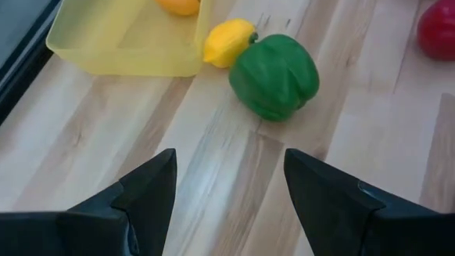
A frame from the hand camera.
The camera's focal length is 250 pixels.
In image pixels, stepping by dx = x of the red pepper at (436,23) minus x of the green pepper at (273,74) moves you which way, left or right? Answer: right
Suppose a bug flipped the camera feed horizontally. Would the red pepper at (436,23) then show up to the right or left of the yellow lemon? Answer: left
Suppose the image is rotated 180 degrees. Which of the red pepper at (436,23) or the green pepper at (273,74) would end up nearer the bottom edge? Answer: the red pepper
